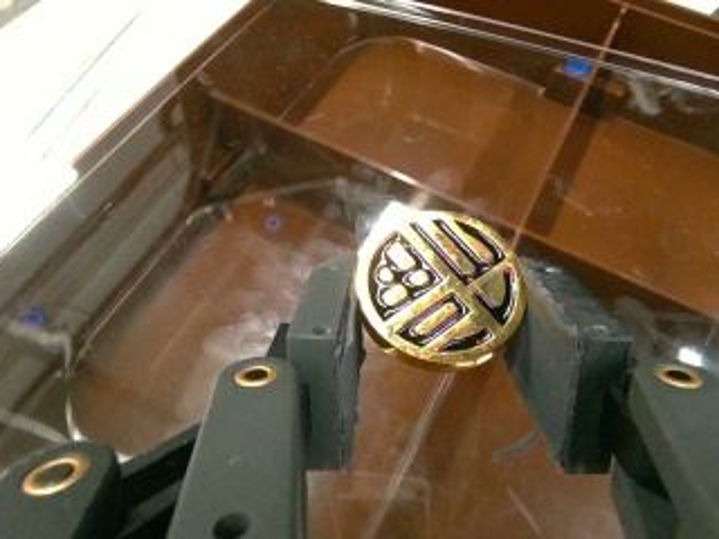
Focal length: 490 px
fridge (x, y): fridge not found
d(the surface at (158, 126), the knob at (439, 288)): 12.9 cm
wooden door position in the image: not in the image
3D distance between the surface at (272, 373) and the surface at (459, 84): 21.5 cm
